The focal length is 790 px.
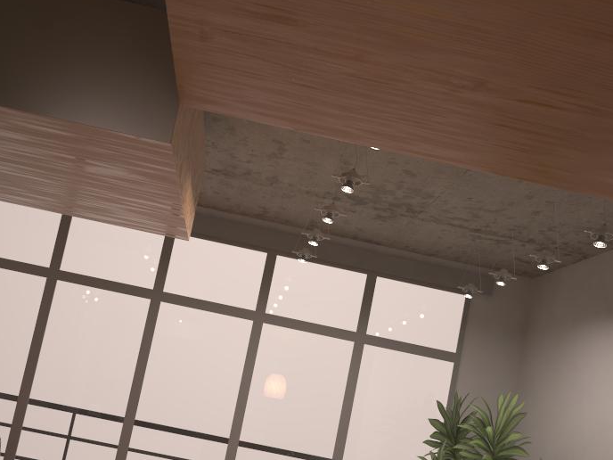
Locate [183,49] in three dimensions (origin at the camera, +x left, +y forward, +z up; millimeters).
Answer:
(441, 2864, 638)

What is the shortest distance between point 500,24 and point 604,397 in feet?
14.7

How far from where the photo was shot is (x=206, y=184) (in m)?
6.98

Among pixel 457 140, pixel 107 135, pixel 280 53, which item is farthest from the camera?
pixel 107 135

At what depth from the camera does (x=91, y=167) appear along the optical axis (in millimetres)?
4009

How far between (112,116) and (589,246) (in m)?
4.50

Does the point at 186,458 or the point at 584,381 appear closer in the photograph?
the point at 584,381

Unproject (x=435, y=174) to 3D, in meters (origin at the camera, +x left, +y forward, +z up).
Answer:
(-0.89, 5.53, 0.38)

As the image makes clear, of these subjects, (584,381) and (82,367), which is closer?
(584,381)

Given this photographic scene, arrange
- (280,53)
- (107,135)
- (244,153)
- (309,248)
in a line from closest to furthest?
1. (280,53)
2. (107,135)
3. (244,153)
4. (309,248)

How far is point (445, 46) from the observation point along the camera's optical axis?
249cm

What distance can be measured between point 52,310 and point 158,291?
103 cm

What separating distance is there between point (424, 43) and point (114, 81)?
1489 millimetres

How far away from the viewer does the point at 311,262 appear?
7833 millimetres

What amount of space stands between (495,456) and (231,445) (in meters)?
2.57

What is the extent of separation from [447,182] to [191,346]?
3178mm

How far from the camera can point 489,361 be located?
7832mm

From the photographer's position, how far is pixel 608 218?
18.9ft

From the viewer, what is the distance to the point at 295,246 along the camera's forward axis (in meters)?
7.80

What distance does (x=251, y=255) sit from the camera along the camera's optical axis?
306 inches

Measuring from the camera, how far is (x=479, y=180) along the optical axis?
5.48 m

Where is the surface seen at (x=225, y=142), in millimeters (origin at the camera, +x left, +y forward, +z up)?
(581, 5726, 625)

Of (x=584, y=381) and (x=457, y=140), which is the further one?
(x=584, y=381)
